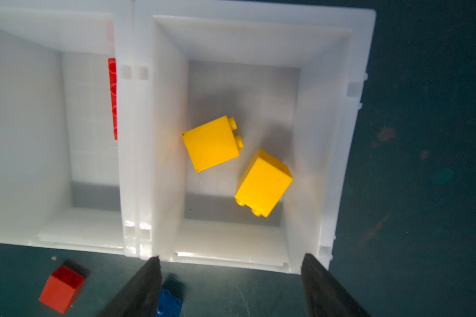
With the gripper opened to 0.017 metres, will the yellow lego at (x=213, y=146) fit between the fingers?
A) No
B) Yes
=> A
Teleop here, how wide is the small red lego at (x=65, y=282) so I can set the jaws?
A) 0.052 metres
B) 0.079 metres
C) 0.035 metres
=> C
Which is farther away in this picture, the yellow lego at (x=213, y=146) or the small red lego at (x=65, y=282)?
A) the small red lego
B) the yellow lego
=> A
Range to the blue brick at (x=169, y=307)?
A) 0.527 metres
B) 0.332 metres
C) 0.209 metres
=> C
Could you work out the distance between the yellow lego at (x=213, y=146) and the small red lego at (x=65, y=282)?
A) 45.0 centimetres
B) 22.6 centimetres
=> B
